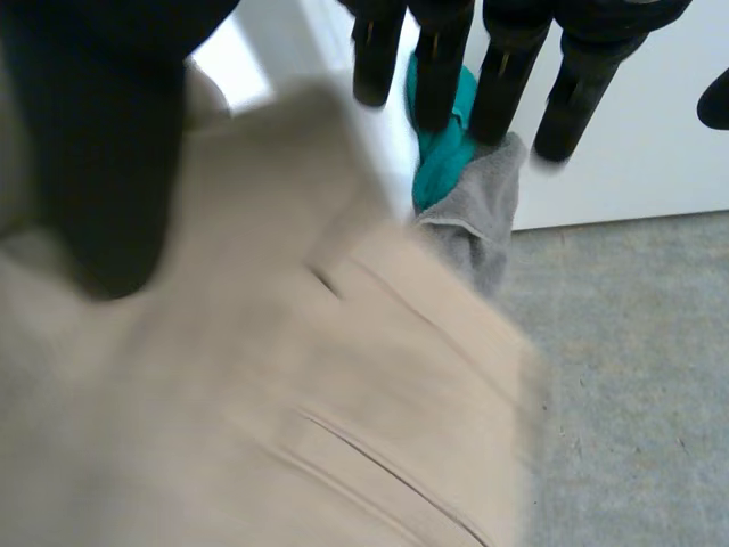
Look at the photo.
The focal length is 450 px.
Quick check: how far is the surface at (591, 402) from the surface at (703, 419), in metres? 0.127 metres
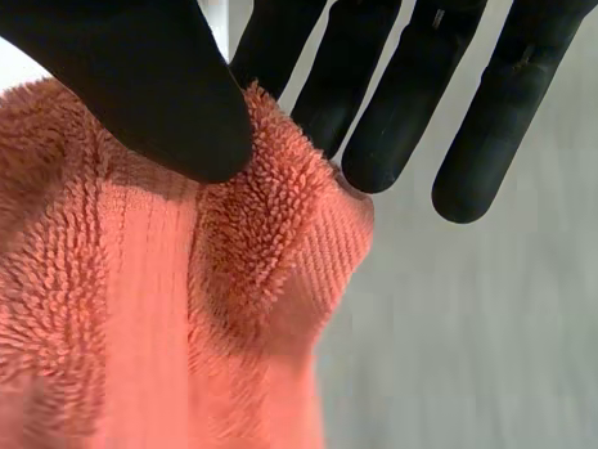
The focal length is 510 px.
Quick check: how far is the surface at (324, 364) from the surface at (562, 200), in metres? 0.334 metres
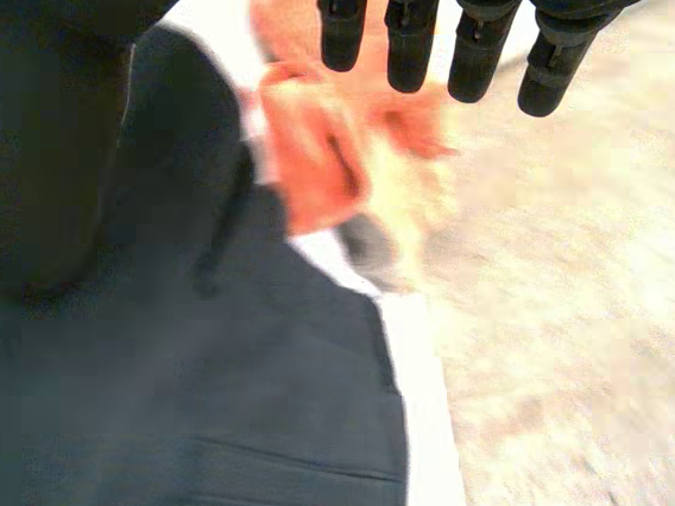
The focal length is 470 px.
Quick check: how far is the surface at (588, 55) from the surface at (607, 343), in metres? 0.491 metres
